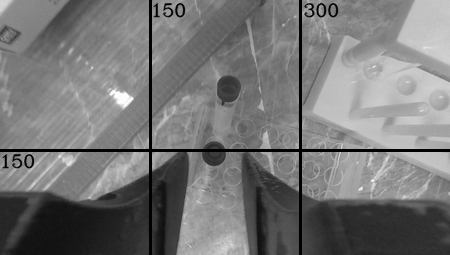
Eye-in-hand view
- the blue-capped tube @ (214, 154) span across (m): 0.013
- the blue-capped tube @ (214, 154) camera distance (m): 0.122
